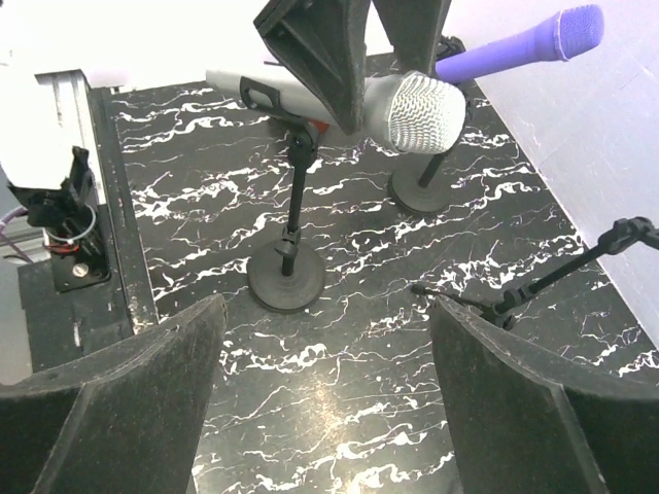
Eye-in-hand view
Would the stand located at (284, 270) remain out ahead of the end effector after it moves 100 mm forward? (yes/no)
Yes.
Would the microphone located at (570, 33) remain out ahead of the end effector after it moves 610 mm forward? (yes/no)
No.
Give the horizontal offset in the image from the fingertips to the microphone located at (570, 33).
Right: 24.0 cm.
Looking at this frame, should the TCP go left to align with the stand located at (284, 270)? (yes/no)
Yes.
